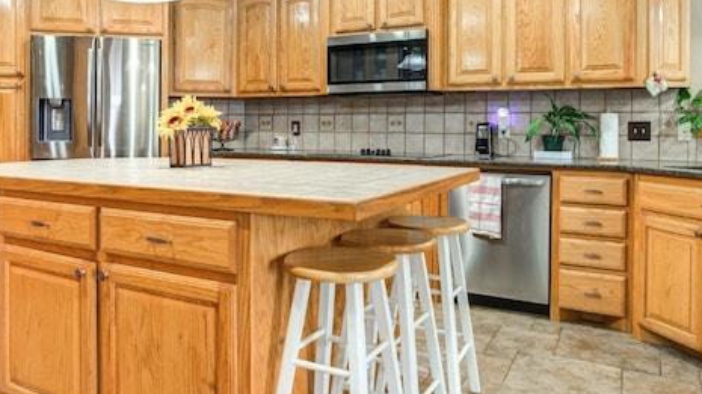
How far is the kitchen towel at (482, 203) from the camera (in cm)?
329.5
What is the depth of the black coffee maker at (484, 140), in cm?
388.7
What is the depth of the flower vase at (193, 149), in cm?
244.5
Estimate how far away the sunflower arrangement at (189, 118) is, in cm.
247.1
